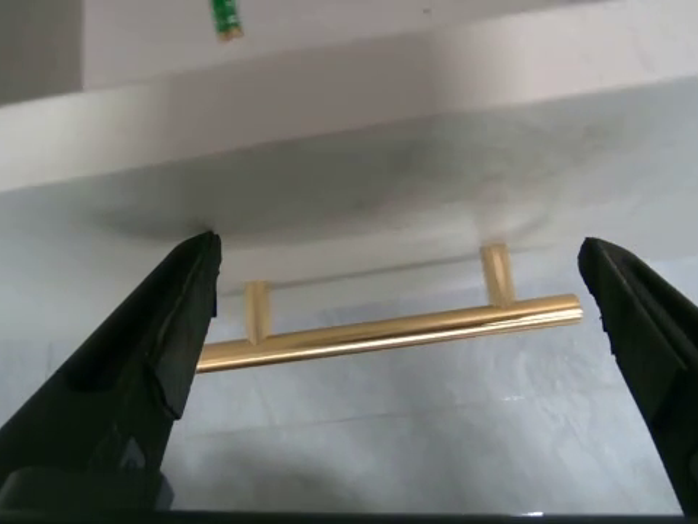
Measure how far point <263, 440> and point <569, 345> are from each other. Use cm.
41.4 cm

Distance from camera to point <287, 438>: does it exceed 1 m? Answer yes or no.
no

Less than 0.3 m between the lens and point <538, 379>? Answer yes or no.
no

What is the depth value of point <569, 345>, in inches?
23.7 in

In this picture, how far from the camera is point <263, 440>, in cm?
62.0 cm

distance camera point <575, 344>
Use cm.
60.1 cm

